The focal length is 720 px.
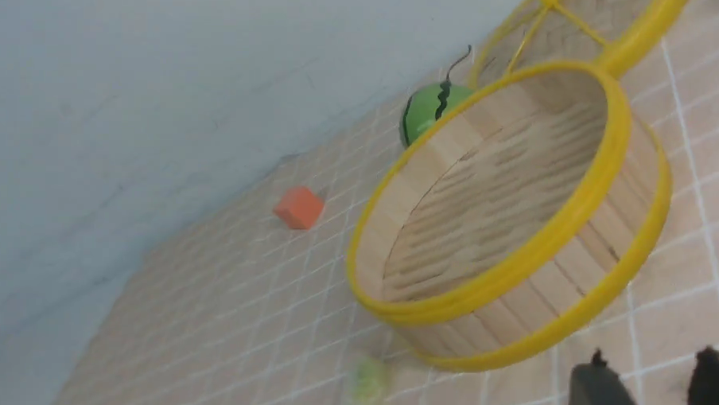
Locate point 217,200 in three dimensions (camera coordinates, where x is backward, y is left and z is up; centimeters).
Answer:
(-110.9, 21.8, 0.3)

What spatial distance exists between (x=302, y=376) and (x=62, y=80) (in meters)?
0.607

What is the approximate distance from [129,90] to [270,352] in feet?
1.573

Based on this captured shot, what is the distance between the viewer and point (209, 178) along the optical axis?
42.57 inches

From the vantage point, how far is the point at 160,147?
3.460ft

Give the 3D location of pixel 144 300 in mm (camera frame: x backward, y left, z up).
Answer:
(-1053, 315, -143)

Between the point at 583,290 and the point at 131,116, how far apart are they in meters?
0.767

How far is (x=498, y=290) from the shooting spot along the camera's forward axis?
1.350 feet

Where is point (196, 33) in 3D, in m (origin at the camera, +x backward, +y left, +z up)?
(-0.903, 0.200, 0.207)

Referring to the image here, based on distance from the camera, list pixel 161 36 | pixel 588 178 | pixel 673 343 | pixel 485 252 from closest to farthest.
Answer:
pixel 673 343 → pixel 588 178 → pixel 485 252 → pixel 161 36

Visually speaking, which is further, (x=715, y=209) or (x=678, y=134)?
(x=678, y=134)

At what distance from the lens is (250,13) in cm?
86.9

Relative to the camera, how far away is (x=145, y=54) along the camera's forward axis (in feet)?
3.080

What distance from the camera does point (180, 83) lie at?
962 millimetres

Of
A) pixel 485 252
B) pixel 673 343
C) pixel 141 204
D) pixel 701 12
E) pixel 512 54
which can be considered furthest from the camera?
pixel 141 204

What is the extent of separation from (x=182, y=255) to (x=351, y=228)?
0.433 m

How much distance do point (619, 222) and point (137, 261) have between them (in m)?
0.967

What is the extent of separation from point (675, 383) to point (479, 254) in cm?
16.3

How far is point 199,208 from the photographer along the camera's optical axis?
1134 millimetres

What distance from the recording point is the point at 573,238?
0.405 meters

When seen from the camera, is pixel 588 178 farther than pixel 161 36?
No

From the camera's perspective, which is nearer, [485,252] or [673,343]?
[673,343]

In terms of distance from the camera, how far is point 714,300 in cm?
37.6
